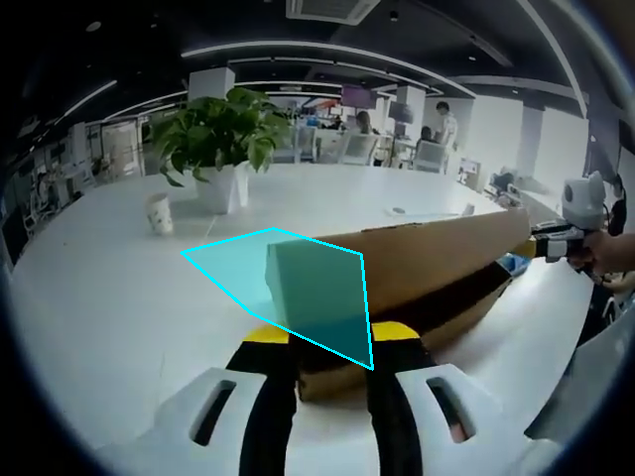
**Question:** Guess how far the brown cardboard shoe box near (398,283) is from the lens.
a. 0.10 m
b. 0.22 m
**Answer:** a. 0.10 m

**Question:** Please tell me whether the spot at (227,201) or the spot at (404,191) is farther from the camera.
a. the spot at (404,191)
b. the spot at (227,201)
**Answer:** a. the spot at (404,191)

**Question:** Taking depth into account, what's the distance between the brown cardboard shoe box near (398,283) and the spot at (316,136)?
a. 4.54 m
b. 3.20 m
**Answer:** b. 3.20 m

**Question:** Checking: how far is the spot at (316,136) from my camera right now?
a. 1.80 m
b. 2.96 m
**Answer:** b. 2.96 m

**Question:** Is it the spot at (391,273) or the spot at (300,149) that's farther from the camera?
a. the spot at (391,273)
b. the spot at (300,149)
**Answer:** b. the spot at (300,149)

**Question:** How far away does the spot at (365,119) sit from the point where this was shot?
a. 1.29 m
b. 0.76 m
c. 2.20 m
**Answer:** c. 2.20 m

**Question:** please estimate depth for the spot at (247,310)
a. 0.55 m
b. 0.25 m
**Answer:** b. 0.25 m

